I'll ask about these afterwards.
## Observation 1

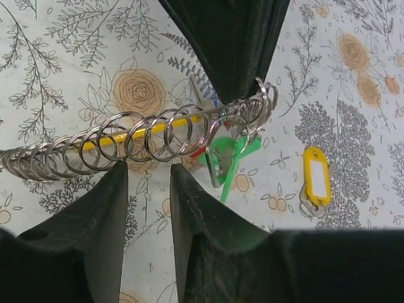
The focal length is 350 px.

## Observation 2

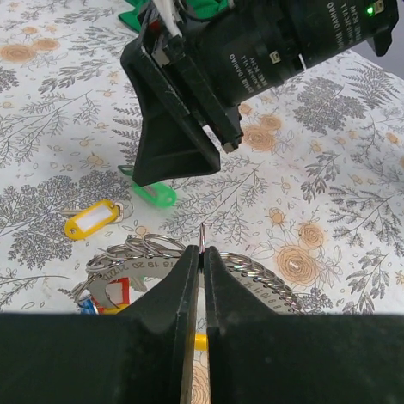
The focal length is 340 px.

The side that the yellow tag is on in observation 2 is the left.
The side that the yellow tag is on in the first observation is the right.
